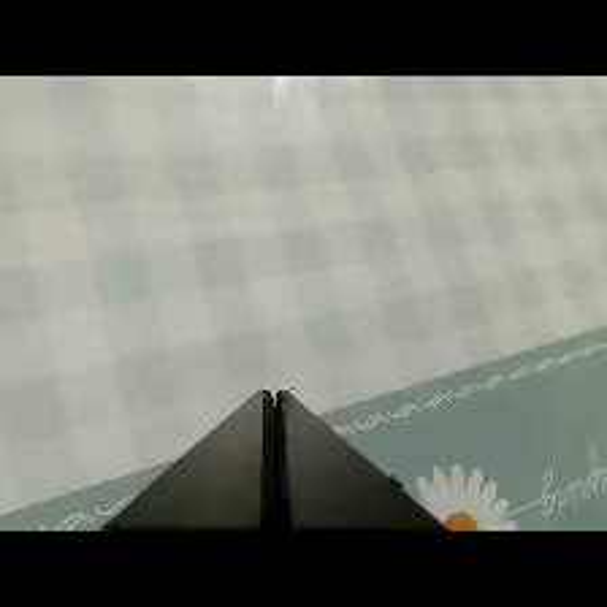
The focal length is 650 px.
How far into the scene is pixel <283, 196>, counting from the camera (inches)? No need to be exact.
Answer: 21 in
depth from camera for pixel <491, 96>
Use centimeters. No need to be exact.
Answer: 69 cm
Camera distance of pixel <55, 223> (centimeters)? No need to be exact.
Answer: 46 cm
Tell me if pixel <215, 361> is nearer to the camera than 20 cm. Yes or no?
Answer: No
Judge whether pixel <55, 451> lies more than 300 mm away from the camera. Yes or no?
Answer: Yes
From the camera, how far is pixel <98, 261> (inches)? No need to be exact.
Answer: 18 in
